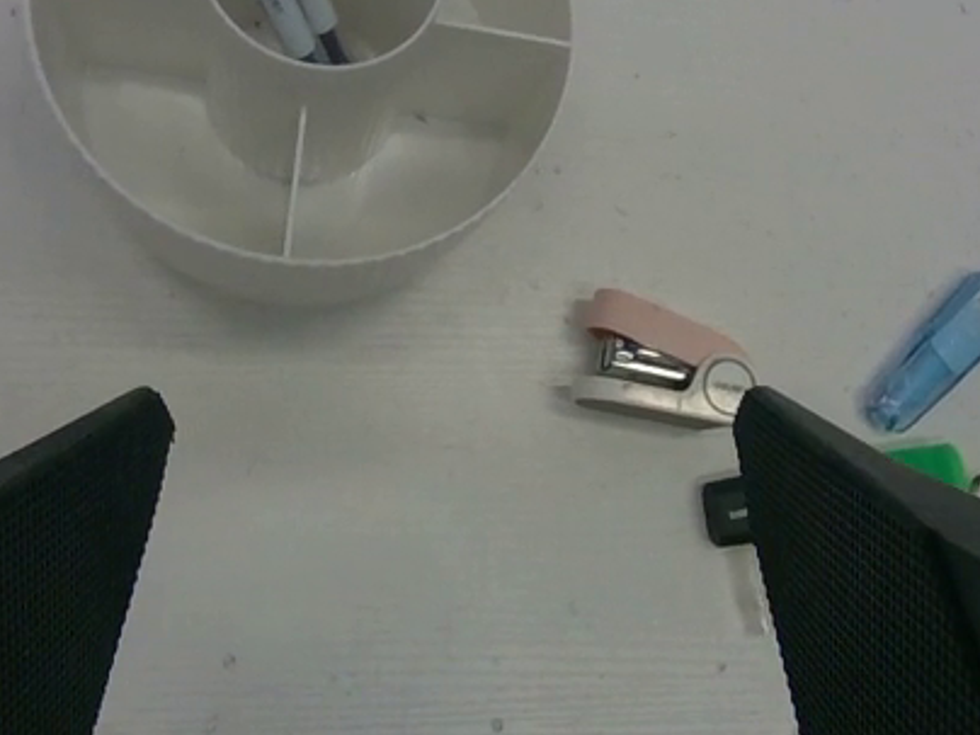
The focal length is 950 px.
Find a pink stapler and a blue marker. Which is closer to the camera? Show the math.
Pink stapler: pixel (661, 362), depth ≈ 33.6 cm
Blue marker: pixel (939, 350), depth ≈ 37.6 cm
Depths: 33.6 < 37.6
Closer to the camera: pink stapler
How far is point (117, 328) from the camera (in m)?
0.316
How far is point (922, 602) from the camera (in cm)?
9.1
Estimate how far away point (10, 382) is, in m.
0.305
